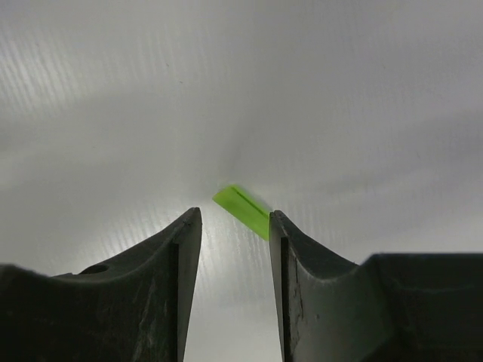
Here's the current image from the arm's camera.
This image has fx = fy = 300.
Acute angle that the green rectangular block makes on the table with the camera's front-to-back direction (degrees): 51
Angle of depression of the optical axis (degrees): 75
